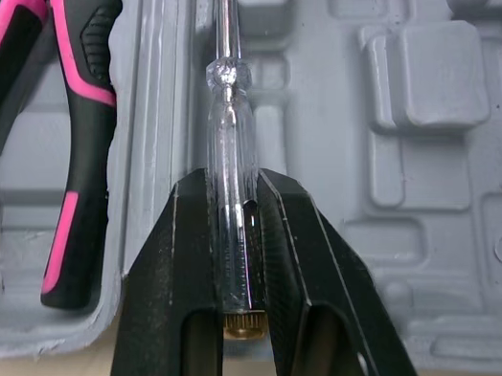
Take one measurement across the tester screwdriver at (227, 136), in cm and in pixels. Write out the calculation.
Physical size ≈ 1.2 cm
Endpoints: (207, 138), (253, 135)
Apparent size = √((253 − 207)² + (138 − 135)²) = 46 px
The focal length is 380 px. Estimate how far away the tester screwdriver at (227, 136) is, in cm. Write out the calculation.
Depth = focal length × physical size ÷ apparent size = 380 × 1.2 ÷ 46 = 9.9 cm
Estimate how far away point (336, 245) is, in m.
0.066
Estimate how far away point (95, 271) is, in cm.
10.2
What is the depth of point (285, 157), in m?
0.118
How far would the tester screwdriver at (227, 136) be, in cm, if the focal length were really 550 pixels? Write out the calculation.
Depth = focal length × physical size ÷ apparent size = 550 × 1.2 ÷ 46 = 14.3 cm
